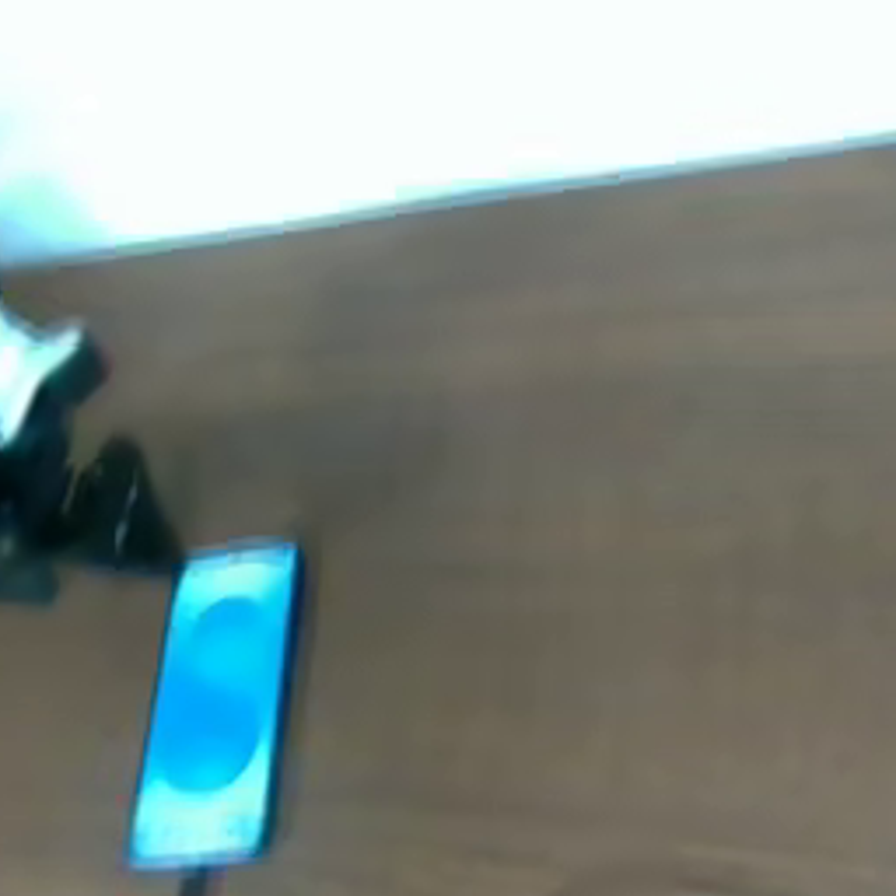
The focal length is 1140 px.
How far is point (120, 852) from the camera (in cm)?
54.3
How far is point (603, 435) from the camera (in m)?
0.58
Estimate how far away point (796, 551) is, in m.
0.51
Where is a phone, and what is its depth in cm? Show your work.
Location: (229, 628)
Edge pixels: (197, 865), (243, 543)
Apparent size = sqrt((243 - 197)**2 + (865 - 543)**2) = 325 px
Physical size ~ 16.4 cm
Depth = focal length * physical size / apparent size = 1140 * 16.4 / 325 = 57.5 cm
